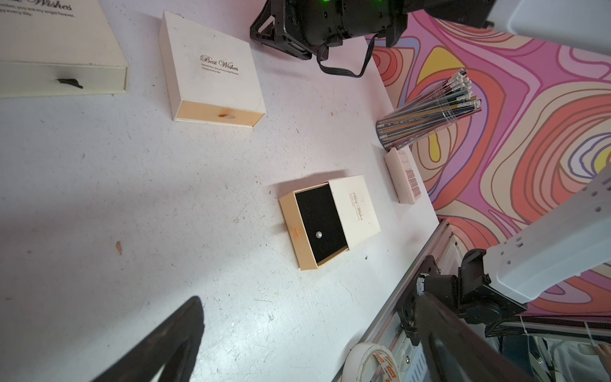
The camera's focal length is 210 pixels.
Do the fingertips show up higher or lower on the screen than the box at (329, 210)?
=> lower
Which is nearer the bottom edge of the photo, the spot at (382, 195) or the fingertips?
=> the fingertips
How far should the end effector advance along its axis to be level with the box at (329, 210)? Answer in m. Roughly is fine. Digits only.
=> 0.18
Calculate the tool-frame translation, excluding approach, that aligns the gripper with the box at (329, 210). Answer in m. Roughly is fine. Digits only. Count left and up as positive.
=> [-0.03, -0.06]
